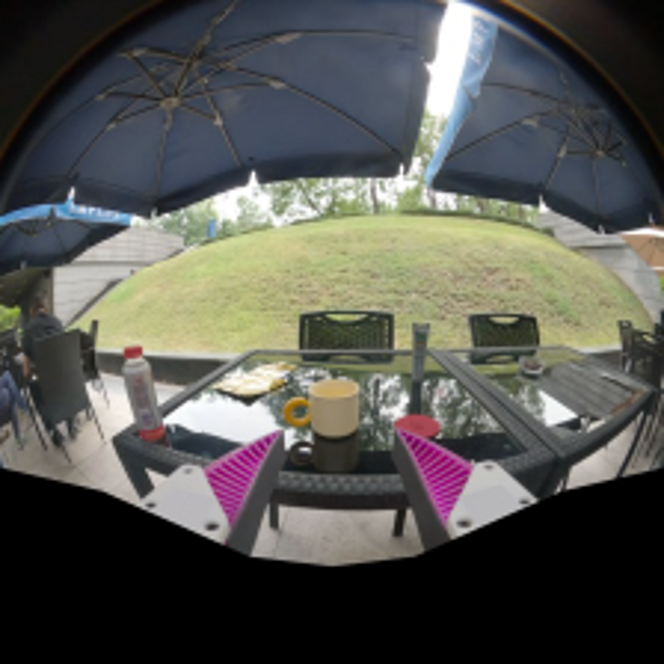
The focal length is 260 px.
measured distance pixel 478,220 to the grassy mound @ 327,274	13.2 ft.
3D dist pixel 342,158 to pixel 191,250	17.4 ft.
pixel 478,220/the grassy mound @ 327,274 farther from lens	Pixel 478,220.
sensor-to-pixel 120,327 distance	13.4 ft.
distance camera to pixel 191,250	18.2 ft.
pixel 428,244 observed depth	15.2 ft.
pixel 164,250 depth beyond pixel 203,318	4.9 ft.
